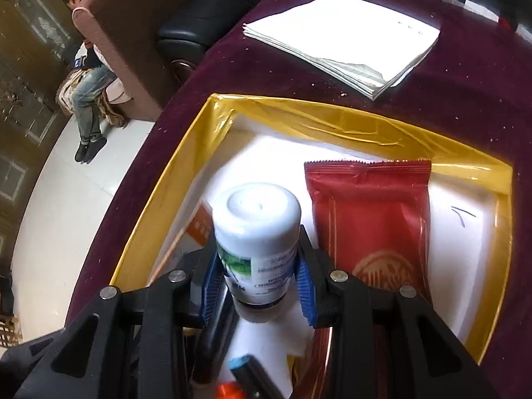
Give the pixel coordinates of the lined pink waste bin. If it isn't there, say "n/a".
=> n/a
At which pixel can you see a red foil packet, and how far away, in cm? If it isn't there, say "n/a".
=> [371, 223], 11 centimetres
Is there a white bottle in view? (yes/no)
=> yes
